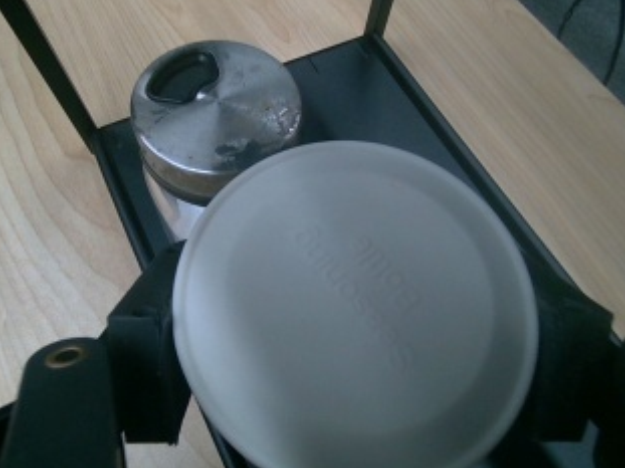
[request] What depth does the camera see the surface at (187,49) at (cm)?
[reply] roughly 14.1 cm
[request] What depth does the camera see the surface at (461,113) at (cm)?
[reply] roughly 29.3 cm
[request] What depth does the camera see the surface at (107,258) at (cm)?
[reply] roughly 22.6 cm
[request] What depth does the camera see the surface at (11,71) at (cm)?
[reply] roughly 27.0 cm
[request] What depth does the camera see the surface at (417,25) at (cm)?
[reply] roughly 32.5 cm
